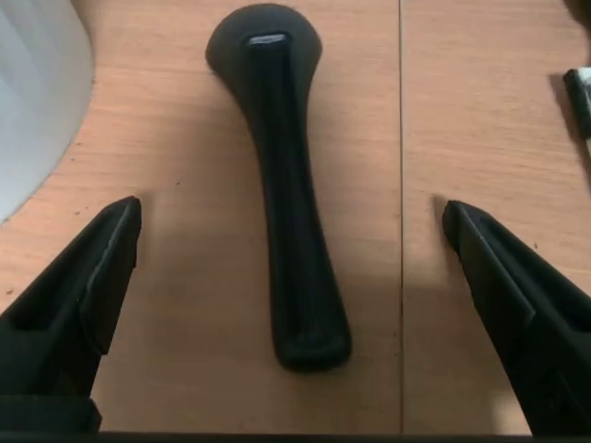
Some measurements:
Could you figure out which of the spot at [160, 167] and the spot at [312, 315] is farther away? Answer in JSON. Answer: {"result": "spot at [160, 167]"}
What's the camera depth reading for the spot at [297, 229]? I need it in inches. Answer in JSON. Answer: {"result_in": 5.4}
Work out how far the spot at [1, 294] is from the spot at [282, 239]. I need it in inches. Answer in JSON. Answer: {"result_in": 3.8}
Need depth of the spot at [197, 218] from the camera. I need it in inches. Answer in JSON. Answer: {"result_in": 5.9}
Looking at this photo, what's the depth of the spot at [1, 294]? I need it in inches. Answer in JSON. Answer: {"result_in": 5.1}
